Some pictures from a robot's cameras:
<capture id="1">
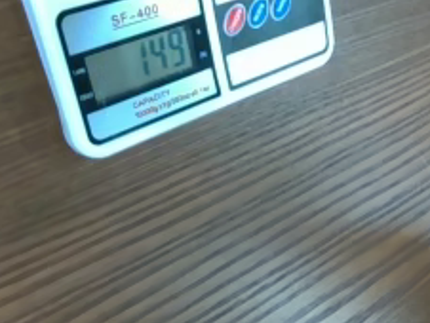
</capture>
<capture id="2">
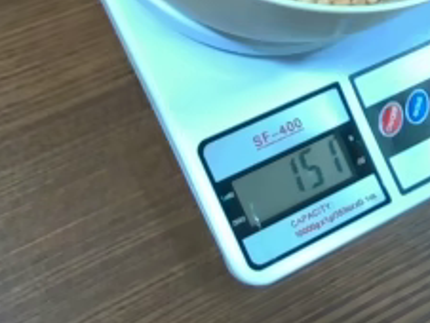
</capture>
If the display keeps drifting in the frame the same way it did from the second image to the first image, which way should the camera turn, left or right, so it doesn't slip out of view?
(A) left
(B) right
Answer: A
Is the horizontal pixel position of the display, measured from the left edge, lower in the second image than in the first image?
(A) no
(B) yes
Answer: A
